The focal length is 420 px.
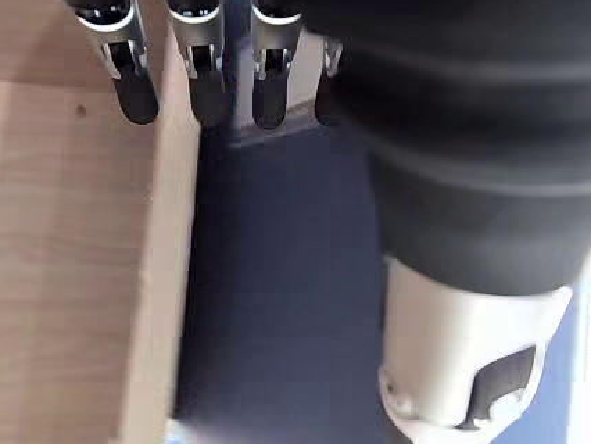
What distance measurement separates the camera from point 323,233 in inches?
5.58

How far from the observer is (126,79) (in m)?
0.136

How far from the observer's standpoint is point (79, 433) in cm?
44.9

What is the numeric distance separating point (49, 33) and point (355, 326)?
46.0 centimetres

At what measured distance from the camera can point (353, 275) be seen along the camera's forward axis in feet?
0.429

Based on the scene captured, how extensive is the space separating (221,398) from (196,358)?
29 millimetres

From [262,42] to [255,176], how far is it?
0.065 m

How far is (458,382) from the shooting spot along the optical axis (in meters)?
0.066

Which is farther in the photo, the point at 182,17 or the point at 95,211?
the point at 95,211

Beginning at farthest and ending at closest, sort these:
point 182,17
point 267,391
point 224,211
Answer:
1. point 224,211
2. point 267,391
3. point 182,17

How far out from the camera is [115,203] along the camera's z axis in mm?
495

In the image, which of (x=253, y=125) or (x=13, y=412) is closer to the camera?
(x=253, y=125)

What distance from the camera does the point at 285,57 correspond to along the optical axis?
13.2 centimetres

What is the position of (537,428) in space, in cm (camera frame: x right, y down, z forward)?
(5.9, 5.0, 11.4)

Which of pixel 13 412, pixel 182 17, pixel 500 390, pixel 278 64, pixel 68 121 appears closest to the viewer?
pixel 500 390

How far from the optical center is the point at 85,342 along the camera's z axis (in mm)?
464

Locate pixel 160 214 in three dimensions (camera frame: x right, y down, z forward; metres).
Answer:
(-0.063, -0.004, 0.188)

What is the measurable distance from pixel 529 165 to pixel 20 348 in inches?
21.37

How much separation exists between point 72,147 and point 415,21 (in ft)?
1.776

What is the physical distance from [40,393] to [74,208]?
0.678 feet

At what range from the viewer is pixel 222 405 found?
0.616ft

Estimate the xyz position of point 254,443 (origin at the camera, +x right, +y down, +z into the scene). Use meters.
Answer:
(-0.016, 0.084, 0.166)

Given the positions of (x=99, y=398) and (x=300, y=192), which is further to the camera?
(x=99, y=398)
